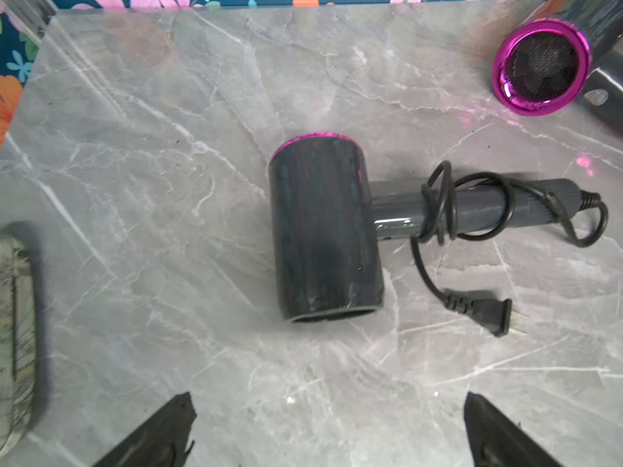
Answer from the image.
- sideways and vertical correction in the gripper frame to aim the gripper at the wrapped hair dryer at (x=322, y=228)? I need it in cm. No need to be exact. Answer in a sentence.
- To center the wrapped hair dryer at (x=322, y=228) on the tool axis, the gripper moves 1 centimeter left and 2 centimeters up.
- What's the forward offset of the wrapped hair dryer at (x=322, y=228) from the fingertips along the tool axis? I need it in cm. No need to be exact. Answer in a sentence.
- The along-axis distance from the fingertips to the wrapped hair dryer at (x=322, y=228) works out to 10 centimeters.
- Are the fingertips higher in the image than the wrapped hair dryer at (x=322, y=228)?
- No.
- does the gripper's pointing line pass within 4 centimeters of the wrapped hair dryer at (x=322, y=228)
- Yes
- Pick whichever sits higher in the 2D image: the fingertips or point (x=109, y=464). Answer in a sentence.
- The fingertips are higher in the 2D image.
